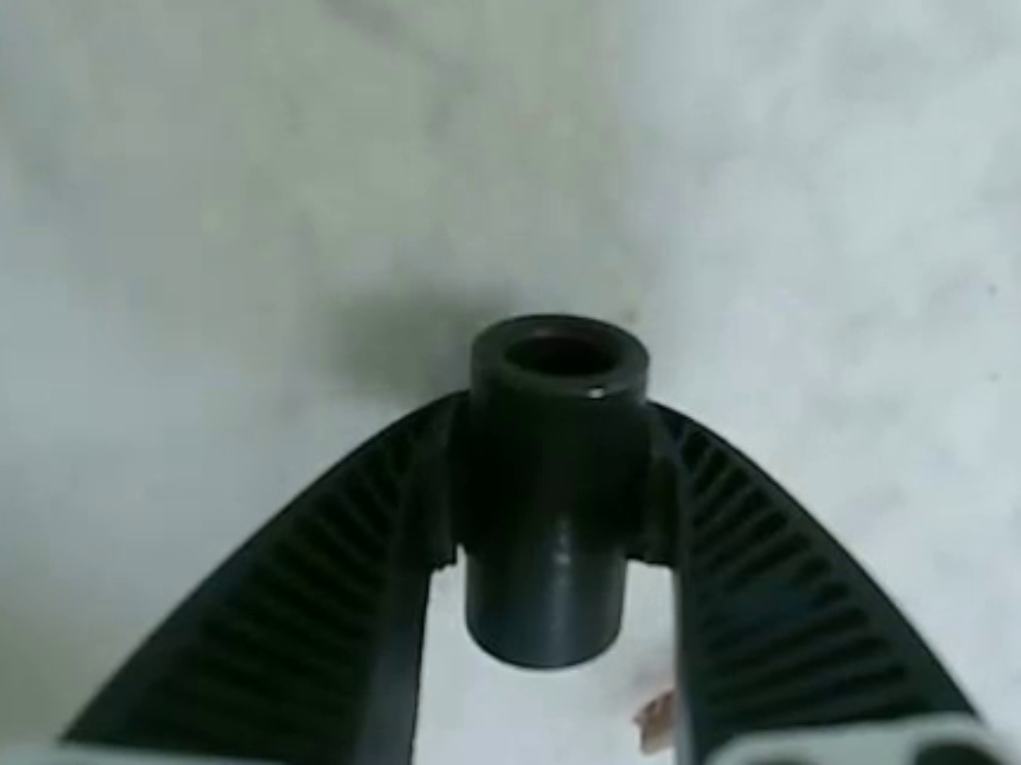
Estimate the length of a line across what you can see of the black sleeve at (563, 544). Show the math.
Actual span ≈ 4.2 cm
Edges: (563, 316), (563, 669)
Span in the image = 669 - 316 = 353 px
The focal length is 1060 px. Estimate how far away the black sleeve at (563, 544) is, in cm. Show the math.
Distance = focal length · actual span / span in the image = 1060 · 4.2 / 353 = 12.6 cm
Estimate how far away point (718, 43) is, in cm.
12.8
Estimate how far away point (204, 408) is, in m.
0.135
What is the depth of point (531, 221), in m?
0.132
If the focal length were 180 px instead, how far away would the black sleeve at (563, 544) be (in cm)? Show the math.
Distance = focal length · actual span / span in the image = 180 · 4.2 / 353 = 2.1 cm
